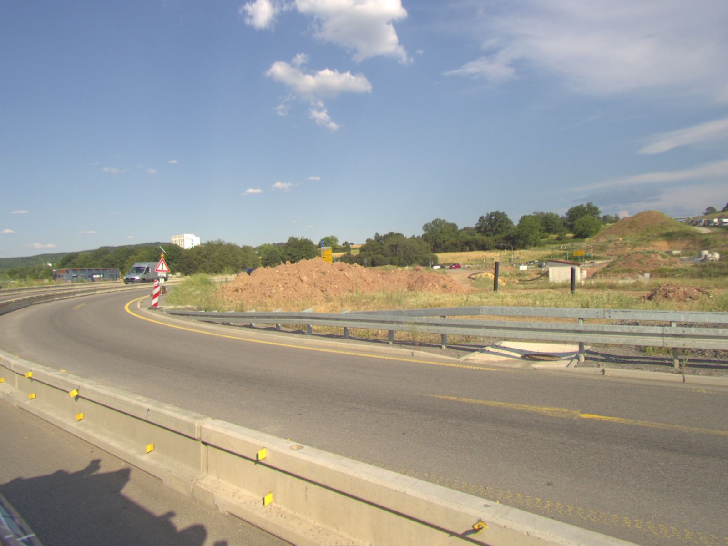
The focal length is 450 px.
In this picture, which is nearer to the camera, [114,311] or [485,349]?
[485,349]

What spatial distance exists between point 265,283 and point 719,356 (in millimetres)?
25645

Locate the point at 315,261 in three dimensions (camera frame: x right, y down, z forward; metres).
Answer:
(-4.77, -1.05, 44.24)

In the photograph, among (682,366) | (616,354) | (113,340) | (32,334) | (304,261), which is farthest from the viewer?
(304,261)

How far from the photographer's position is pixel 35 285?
37709mm

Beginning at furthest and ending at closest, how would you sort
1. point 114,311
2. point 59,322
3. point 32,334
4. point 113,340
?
1. point 114,311
2. point 59,322
3. point 32,334
4. point 113,340

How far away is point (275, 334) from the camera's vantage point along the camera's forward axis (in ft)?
39.6

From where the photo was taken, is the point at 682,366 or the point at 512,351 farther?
the point at 512,351

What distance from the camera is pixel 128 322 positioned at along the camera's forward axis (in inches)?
662

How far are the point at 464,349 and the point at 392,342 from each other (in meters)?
2.10

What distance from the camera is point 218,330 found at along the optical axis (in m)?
13.3

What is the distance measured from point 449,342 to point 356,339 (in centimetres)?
233

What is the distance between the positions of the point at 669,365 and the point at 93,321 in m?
18.4

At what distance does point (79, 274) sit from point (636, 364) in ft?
183

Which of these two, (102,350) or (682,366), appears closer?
(682,366)

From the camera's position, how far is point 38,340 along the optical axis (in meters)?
11.7

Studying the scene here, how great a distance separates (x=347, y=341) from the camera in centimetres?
1076

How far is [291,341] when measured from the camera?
11.0m

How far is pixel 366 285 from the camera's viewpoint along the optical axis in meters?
39.9

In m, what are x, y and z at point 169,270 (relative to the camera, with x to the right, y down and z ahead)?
(-14.83, -0.23, 34.11)

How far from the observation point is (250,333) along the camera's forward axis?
40.1 ft

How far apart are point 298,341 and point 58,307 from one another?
21097 mm

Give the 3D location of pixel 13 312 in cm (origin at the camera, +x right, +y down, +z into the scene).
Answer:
(-1704, 186, 2153)
